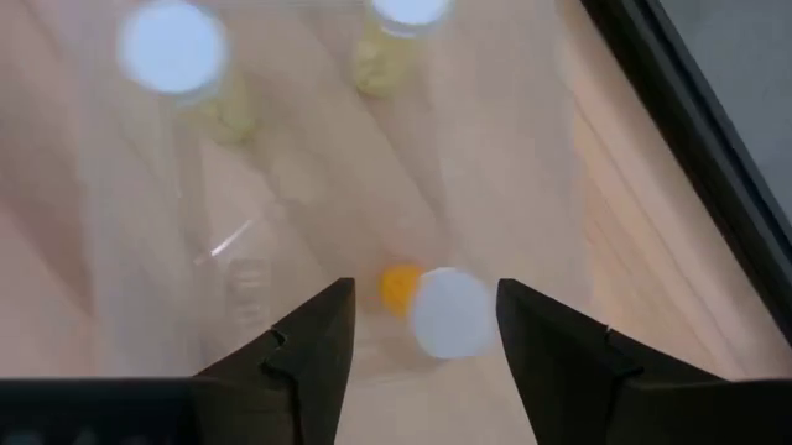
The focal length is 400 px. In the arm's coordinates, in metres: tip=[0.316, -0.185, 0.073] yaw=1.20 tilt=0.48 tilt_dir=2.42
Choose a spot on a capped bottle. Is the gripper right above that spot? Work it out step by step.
Capped bottle: pixel (436, 308)
Going straight down, the gripper lands at: (393, 280)
Error right in the image ≈ 0.002 m
Error up in the image ≈ -0.005 m
Image right, in the arm's axes = (cos(yaw), sin(yaw)) = (cos(1.20), sin(1.20)) = (0.362, 0.932)
Image up, in the arm's axes = (-sin(yaw), cos(yaw)) = (-0.932, 0.362)
Move = error right × image right + error up × image up = 0.002 × (0.362, 0.932) + (-0.005) × (-0.932, 0.362) = (0.005, 0.000) m
New position = tip + move = (0.316, -0.185) + (0.005, 0.000) = (0.321, -0.185) m
Distance to move = √(0.005² + 0.000²) = 0.005 m
Lined up (within 0.02 m)? 0.005 < 0.02, so yes
